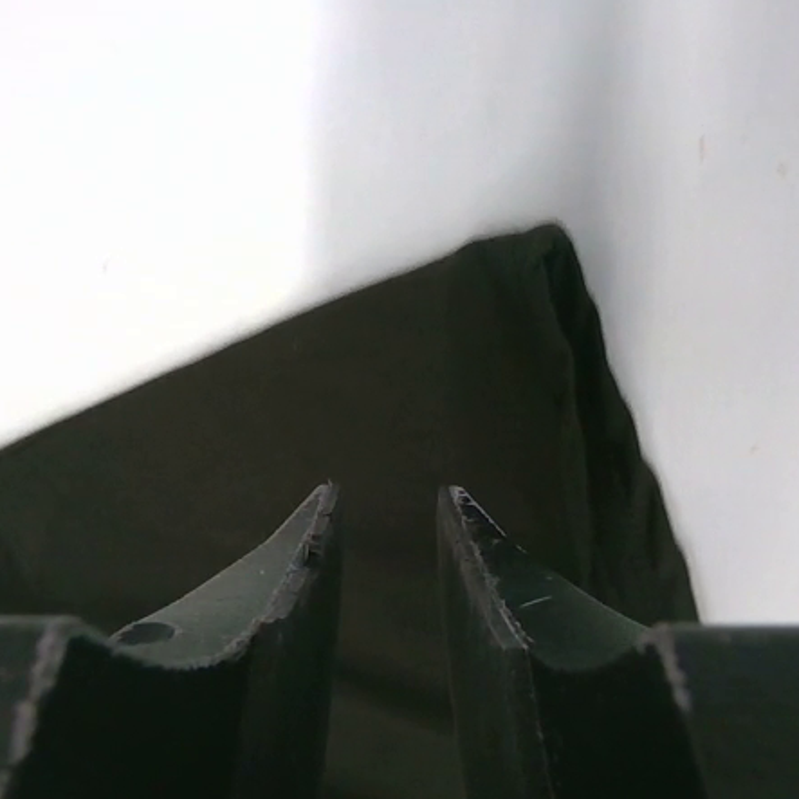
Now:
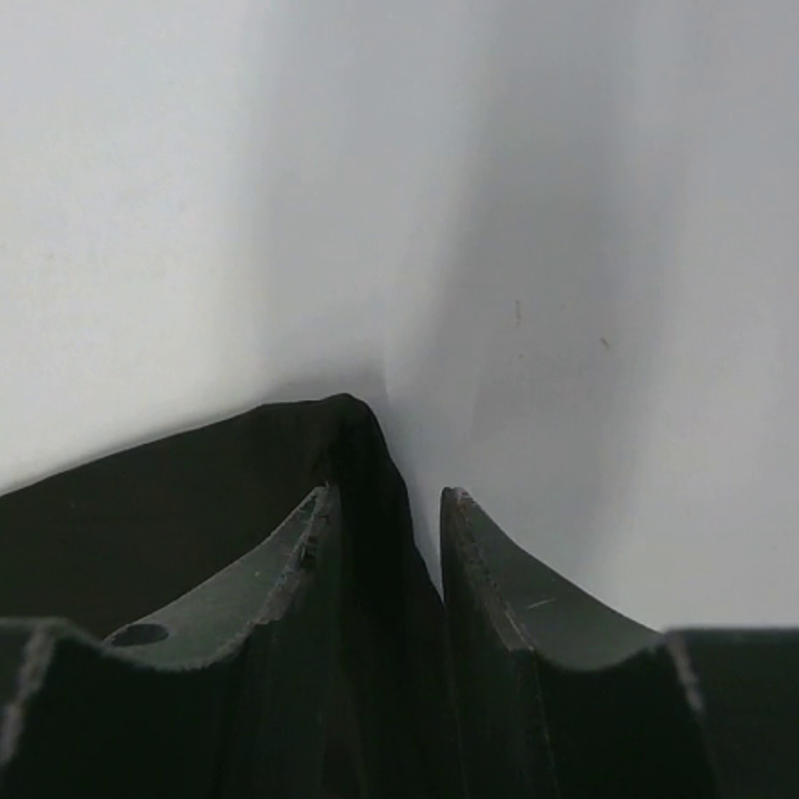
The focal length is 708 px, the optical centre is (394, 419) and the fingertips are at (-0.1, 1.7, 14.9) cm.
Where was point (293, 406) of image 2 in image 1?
[503, 235]
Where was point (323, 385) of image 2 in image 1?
[532, 208]
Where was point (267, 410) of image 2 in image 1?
[478, 242]
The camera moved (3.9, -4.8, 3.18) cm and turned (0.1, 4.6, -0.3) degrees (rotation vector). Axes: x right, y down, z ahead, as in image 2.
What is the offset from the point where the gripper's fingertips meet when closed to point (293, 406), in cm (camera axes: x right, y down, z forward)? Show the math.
In image 1: (503, 235)
Lens distortion: small
With the camera's turn undone = (503, 235) rotated by (-0.1, -4.6, 0.3) degrees = (446, 238)
Shift in y = 238 - 406 = -168 px
Pixels from centre = 238 - 419 = -181 px
Depth = (focal length * move down - pixels from centre * move ahead) / shift = (708 * (-4.8) - (-181) * 3.18) / (-168) = (-3398.4 - (-575.58)) / (-168) = -2822.82 / (-168) = 16.8 cm
Right of the camera = (x - centre x) * depth / focal length = (293 - 394) * 16.8 / 708 = -2.4 cm
Down from the camera = (y - centre y) * depth / focal length = (406 - 419) * 16.8 / 708 = -0.3 cm
From the fingertips = (right, down, depth) - fingertips = (-2.4, -0.3, 16.8) - (-0.1, 1.7, 14.9) = (-2.3, -2.0, 1.9) cm
Between the fingers? no
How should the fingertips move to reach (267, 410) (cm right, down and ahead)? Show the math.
In image 1: (478, 242)
Lens distortion: small
With the camera's turn undone = (478, 242) rotated by (-0.1, -4.6, 0.3) degrees = (422, 245)
Shift in y = 245 - 410 = -165 px
Pixels from centre = 245 - 419 = -174 px
Depth = (focal length * move down - pixels from centre * move ahead) / shift = (708 * (-4.8) - (-174) * 3.18) / (-165) = (-3398.4 - (-553.32)) / (-165) = -2845.08 / (-165) = 17.2 cm
Right of the camera = (x - centre x) * depth / focal length = (267 - 394) * 17.2 / 708 = -3.1 cm
Down from the camera = (y - centre y) * depth / focal length = (410 - 419) * 17.2 / 708 = -0.2 cm
From the fingertips = (right, down, depth) - fingertips = (-3.1, -0.2, 17.2) - (-0.1, 1.7, 14.9) = (-3.0, -1.9, 2.3) cm
Between the fingers? no
